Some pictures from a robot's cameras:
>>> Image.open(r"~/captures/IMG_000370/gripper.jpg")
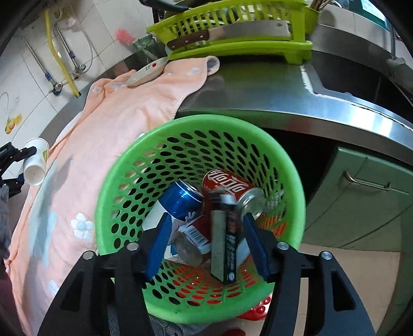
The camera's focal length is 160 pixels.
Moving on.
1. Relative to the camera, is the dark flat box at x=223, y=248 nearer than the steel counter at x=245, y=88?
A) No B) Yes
B)
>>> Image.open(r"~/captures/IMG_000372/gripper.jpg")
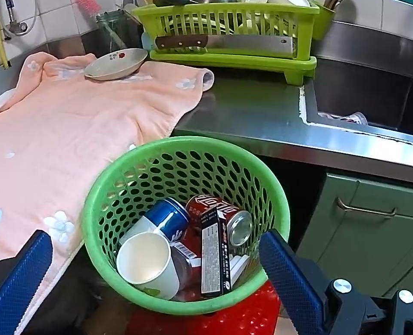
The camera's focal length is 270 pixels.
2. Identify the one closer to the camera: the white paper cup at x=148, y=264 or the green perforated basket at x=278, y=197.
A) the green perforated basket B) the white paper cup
B)
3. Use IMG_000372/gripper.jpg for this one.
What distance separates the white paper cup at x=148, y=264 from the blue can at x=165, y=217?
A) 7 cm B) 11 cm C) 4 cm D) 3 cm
B)
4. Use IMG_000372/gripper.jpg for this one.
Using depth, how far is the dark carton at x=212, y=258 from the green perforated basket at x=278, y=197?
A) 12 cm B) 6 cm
A)
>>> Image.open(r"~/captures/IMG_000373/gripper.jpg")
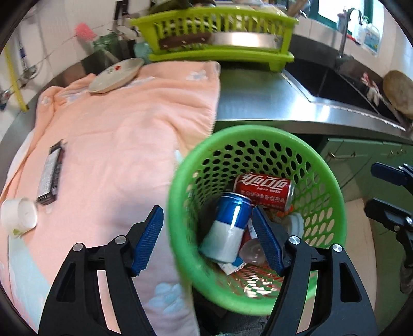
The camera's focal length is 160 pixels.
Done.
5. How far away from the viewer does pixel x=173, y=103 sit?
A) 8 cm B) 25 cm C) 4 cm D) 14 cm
B)
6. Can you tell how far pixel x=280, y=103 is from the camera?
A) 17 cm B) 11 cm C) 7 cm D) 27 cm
D)
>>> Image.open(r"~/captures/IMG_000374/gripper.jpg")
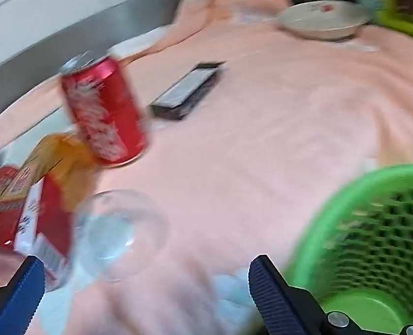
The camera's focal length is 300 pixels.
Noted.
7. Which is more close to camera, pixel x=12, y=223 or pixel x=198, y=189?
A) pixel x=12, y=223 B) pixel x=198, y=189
A)
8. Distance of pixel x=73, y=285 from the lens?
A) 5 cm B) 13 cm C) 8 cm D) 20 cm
D)
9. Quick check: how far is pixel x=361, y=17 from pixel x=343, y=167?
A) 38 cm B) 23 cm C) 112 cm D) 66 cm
A)
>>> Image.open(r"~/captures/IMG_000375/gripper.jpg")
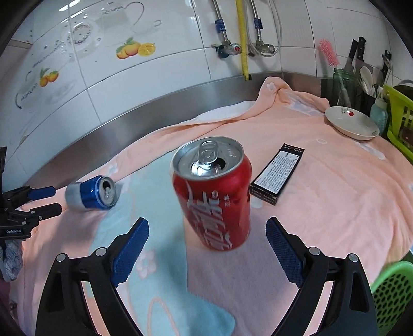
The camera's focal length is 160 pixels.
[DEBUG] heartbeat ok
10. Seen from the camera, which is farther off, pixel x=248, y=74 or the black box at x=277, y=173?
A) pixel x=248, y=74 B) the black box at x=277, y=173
A)
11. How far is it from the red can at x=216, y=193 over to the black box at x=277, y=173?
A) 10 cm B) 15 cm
B)
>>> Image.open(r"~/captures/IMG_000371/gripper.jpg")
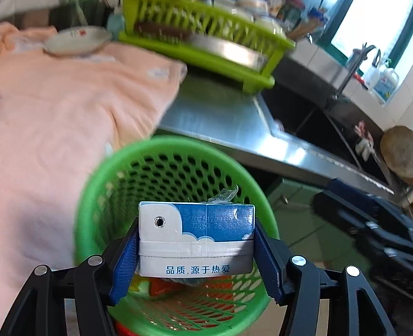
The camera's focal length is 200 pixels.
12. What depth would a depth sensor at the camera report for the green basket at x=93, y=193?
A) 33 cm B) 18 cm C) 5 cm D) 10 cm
B)
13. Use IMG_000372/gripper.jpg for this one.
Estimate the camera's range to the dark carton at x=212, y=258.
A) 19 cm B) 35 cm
B)
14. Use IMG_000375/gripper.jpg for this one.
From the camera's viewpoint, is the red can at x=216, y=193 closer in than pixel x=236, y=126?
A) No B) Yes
B)
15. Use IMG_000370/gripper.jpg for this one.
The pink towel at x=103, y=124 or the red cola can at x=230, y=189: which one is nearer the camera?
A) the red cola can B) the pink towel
A)
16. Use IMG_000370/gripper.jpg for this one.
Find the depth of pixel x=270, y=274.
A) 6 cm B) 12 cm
A)
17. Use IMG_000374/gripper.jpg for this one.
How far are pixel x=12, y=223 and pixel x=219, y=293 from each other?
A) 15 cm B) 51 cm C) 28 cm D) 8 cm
A)
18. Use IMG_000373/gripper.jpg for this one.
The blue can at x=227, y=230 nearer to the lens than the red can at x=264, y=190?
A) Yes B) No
A)
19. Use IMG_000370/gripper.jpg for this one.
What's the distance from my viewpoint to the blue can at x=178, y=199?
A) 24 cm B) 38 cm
A)
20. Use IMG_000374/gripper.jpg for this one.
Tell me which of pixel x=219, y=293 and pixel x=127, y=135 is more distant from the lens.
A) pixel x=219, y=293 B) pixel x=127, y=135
B)
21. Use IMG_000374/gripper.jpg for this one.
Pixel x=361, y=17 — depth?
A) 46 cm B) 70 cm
A)
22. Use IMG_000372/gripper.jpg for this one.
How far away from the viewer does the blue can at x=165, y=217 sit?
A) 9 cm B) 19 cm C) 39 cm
C)
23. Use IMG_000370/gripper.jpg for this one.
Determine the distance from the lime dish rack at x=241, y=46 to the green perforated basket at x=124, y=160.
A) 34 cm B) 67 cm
A)
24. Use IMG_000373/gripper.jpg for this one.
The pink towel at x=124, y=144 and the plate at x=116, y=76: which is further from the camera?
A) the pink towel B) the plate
B)
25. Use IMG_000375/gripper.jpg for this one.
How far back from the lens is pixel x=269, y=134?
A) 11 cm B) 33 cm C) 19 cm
B)
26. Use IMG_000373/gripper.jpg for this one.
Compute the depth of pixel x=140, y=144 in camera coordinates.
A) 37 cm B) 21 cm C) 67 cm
B)
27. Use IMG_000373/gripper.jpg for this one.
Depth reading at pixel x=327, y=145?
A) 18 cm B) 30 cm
B)
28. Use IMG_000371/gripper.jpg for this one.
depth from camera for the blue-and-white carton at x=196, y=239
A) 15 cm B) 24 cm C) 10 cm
C)
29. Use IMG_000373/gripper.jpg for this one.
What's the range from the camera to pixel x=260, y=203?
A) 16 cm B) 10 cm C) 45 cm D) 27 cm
D)
